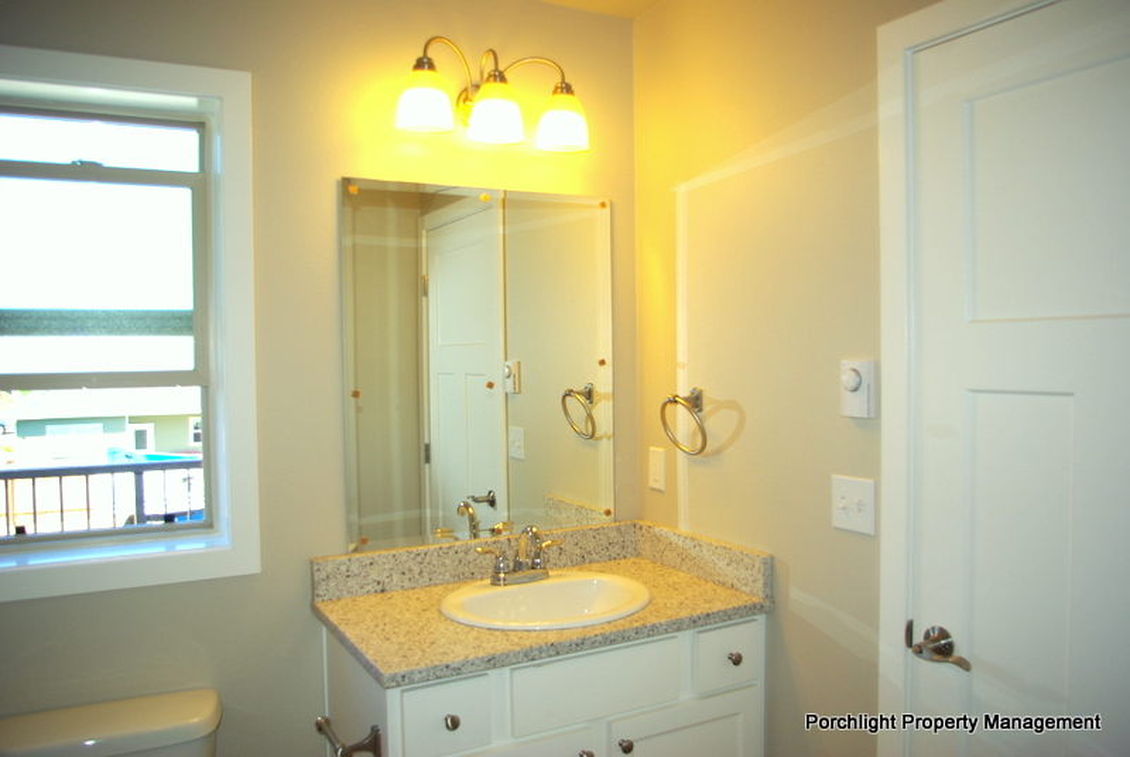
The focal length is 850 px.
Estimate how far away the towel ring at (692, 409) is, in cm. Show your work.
Edge pixels: (692, 388), (692, 455)
Real size ~ 17.6 cm
Apparent size = 455 - 388 = 67 px
Depth = focal length * real size / apparent size = 850 * 17.6 / 67 = 223.3 cm
